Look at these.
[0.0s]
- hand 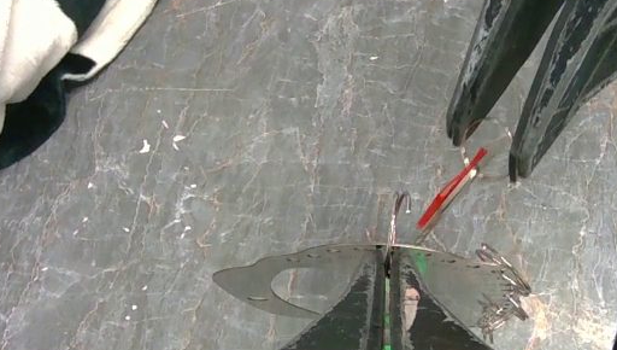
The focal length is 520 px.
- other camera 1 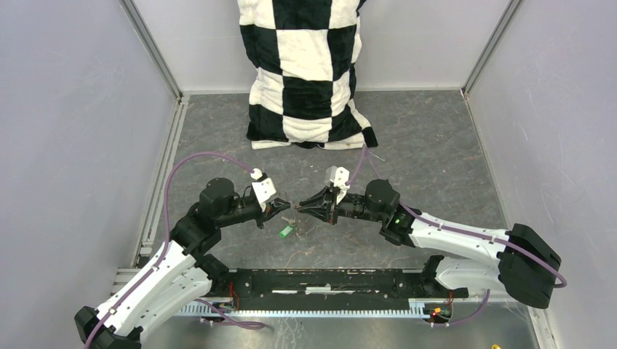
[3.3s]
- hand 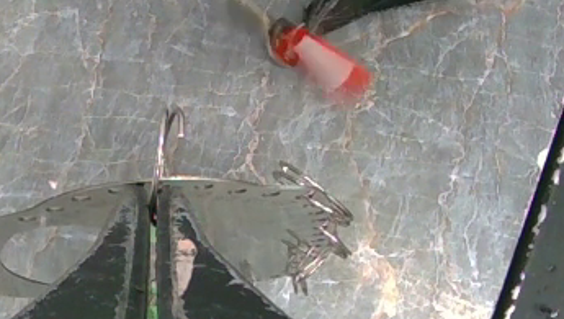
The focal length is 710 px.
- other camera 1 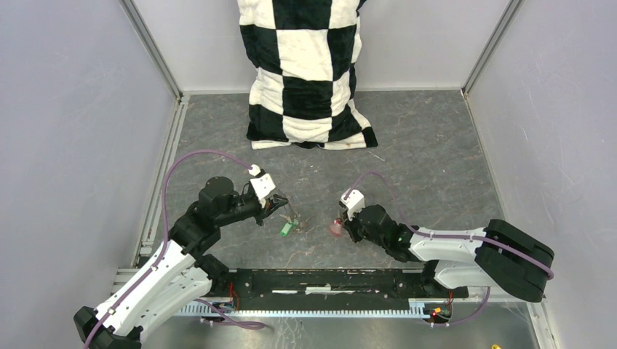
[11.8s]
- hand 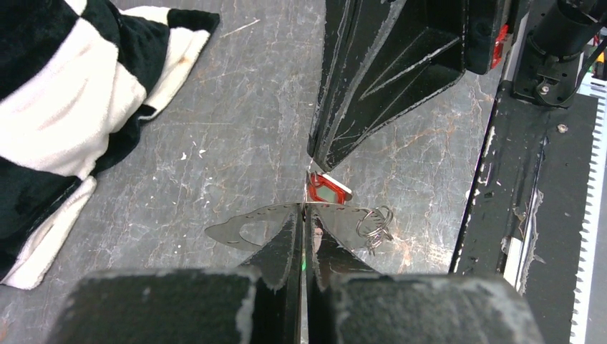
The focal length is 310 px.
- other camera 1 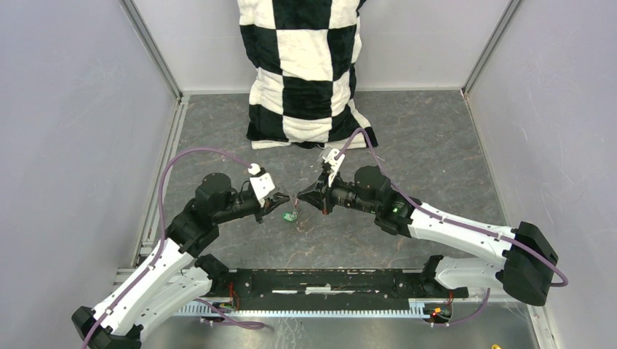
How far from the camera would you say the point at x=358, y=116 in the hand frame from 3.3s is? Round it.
37cm
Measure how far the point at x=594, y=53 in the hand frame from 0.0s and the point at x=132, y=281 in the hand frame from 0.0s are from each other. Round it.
32cm
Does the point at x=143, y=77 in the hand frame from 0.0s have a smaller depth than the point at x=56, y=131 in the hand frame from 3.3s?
No
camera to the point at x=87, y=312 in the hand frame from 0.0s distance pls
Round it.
36cm
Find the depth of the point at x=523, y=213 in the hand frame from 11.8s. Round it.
34cm
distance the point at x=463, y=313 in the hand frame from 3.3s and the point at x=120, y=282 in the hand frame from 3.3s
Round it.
28cm
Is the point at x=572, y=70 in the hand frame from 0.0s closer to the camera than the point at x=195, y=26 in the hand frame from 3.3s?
Yes
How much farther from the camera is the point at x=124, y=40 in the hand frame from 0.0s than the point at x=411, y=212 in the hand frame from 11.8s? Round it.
9cm
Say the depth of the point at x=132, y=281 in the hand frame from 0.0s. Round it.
37cm
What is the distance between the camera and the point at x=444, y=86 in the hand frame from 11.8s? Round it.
14cm
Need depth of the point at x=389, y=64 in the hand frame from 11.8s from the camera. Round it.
13cm
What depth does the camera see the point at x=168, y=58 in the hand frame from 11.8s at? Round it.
46cm
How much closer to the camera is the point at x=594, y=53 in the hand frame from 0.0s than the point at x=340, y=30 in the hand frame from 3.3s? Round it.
26cm
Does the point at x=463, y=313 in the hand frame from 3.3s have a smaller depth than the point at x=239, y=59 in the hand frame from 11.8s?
Yes
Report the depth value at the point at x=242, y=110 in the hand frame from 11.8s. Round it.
43cm
